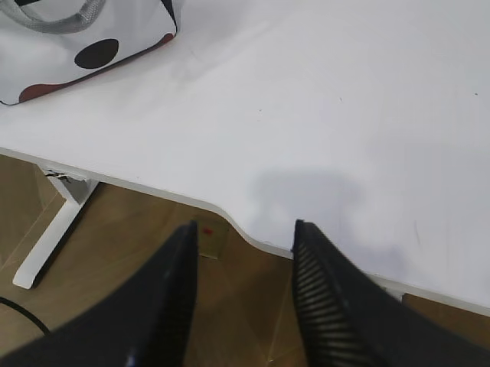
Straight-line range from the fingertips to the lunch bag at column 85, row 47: 39.0cm.
